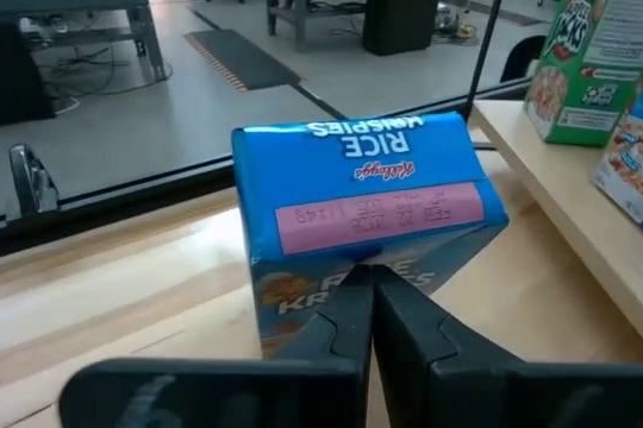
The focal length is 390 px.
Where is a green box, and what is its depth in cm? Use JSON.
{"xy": [603, 39], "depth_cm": 22.3}
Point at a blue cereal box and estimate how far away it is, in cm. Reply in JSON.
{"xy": [367, 190], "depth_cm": 10.1}
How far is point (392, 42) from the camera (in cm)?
295.1
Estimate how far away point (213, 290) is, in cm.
21.9
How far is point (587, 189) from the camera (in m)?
0.221
